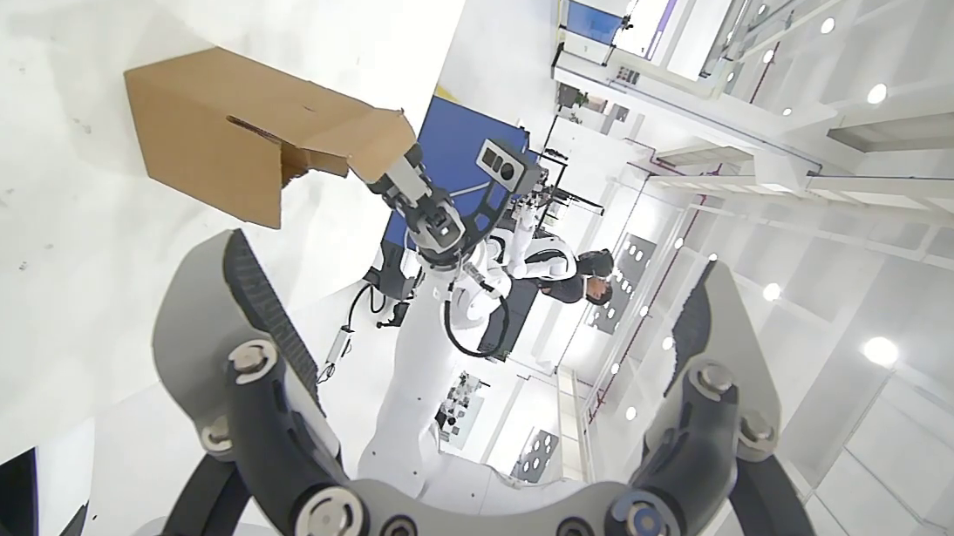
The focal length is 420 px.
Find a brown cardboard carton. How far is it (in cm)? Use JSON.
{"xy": [227, 129], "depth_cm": 25.4}
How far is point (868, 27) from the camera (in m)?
6.26
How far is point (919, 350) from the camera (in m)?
6.09
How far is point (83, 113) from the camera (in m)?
0.24
